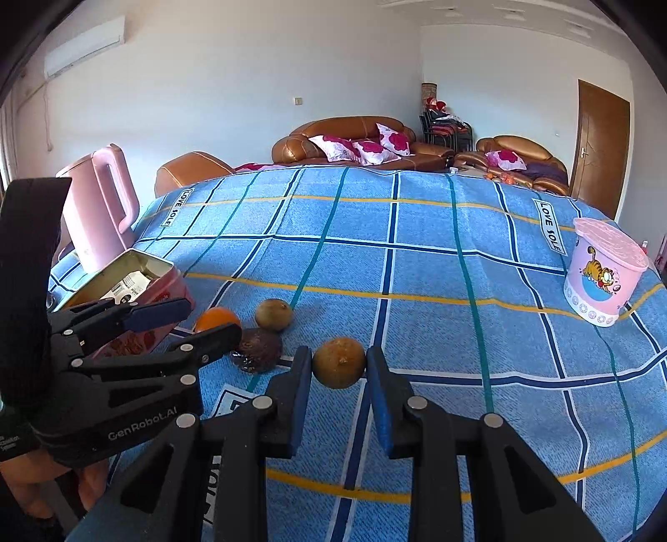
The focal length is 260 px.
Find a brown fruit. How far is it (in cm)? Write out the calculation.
Position in the image: (339, 362)
Edge pixels: (339, 337), (339, 389)
Span in pixels = 389 - 337 = 52 px
Real span ≈ 2.4 cm
Depth = focal length * real span / span in pixels = 260 * 2.4 / 52 = 12.0 cm
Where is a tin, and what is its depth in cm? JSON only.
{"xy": [138, 271], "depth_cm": 27.3}
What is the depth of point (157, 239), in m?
0.355
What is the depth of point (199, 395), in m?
0.088
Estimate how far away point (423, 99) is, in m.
3.161
